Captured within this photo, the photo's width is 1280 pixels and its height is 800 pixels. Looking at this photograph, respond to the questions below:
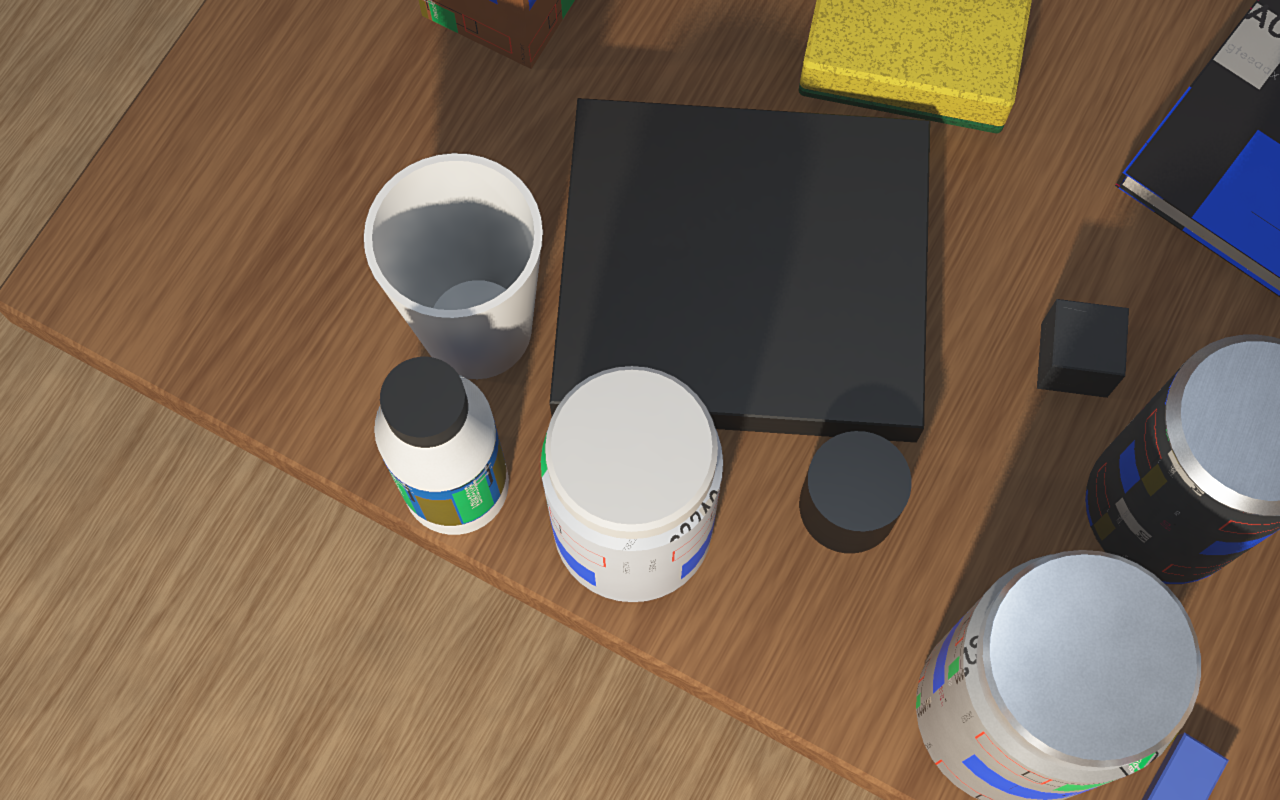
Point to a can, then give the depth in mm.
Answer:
[1195, 465], 589 mm

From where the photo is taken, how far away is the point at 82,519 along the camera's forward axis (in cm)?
138.3

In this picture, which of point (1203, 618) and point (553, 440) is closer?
point (553, 440)

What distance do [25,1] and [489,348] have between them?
3.400 feet

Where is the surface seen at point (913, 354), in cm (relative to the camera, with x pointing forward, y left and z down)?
(70.7, -11.3, -1.9)

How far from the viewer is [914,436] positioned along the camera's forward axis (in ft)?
2.325

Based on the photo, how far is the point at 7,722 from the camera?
4.372ft

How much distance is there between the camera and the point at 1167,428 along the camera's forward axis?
59.6 centimetres

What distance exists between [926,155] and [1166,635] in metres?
0.257

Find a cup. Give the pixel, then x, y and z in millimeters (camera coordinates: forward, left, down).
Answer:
(459, 259), at (717, 76, -59)

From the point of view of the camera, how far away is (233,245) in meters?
0.745

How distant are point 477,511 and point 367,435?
0.223ft

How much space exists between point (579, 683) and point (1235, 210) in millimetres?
743

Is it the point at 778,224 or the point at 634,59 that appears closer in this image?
the point at 778,224

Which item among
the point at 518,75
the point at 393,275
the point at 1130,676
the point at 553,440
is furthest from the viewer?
the point at 518,75

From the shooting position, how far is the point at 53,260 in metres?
0.743

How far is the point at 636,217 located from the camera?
72.6 centimetres

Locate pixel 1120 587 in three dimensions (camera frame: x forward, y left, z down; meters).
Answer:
(0.566, -0.159, 0.062)

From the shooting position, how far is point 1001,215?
2.459 ft
